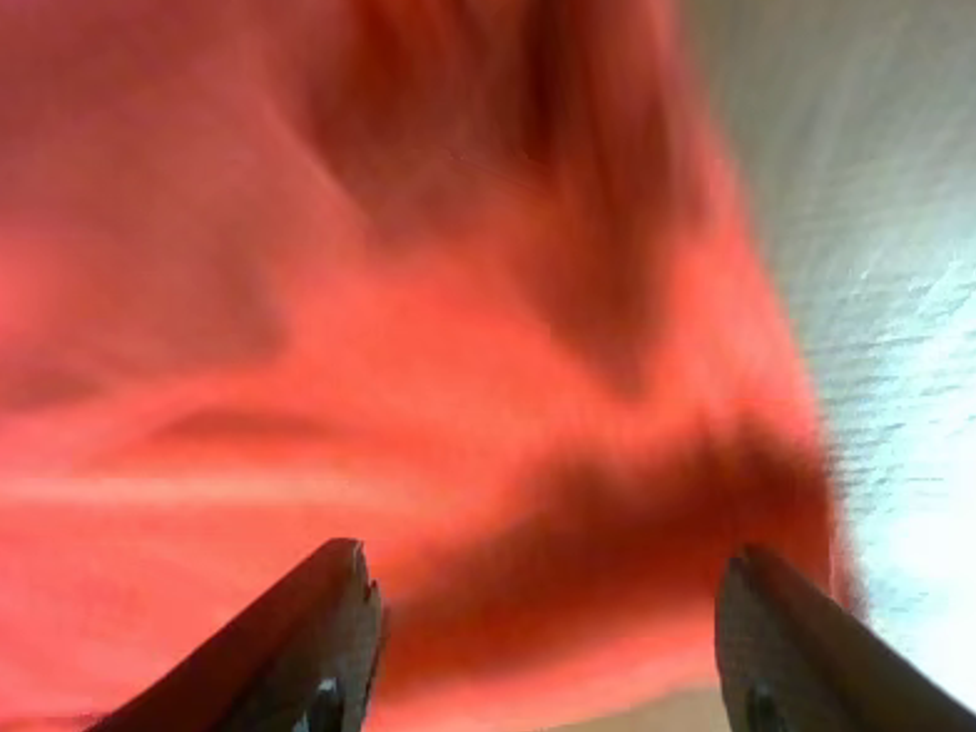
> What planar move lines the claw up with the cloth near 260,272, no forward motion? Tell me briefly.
40mm left and 25mm up in the gripper's frame.
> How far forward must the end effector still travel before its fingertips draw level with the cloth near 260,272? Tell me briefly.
34mm along the approach axis.
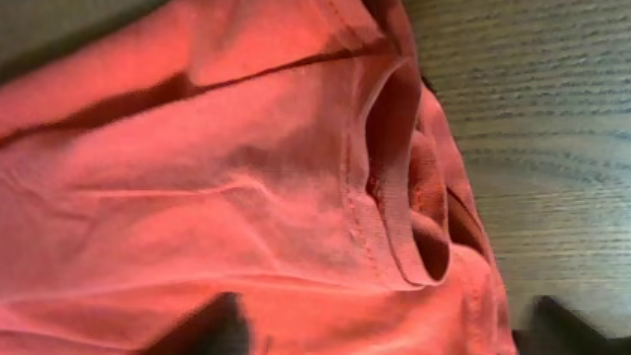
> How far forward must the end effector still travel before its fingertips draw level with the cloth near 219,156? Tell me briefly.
72mm along the approach axis.
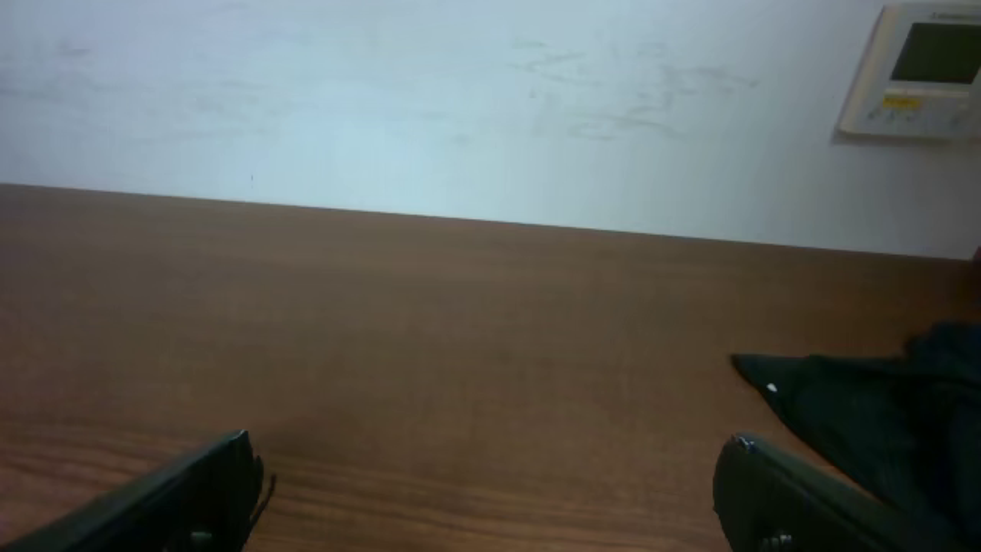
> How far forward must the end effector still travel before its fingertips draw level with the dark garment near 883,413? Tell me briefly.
205mm along the approach axis.
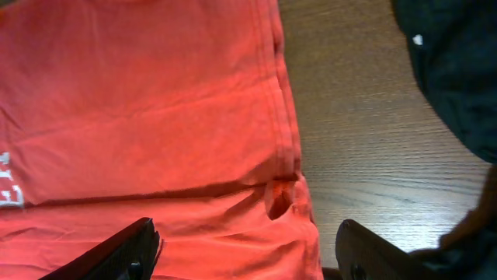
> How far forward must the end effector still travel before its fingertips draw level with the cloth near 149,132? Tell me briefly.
172mm along the approach axis.
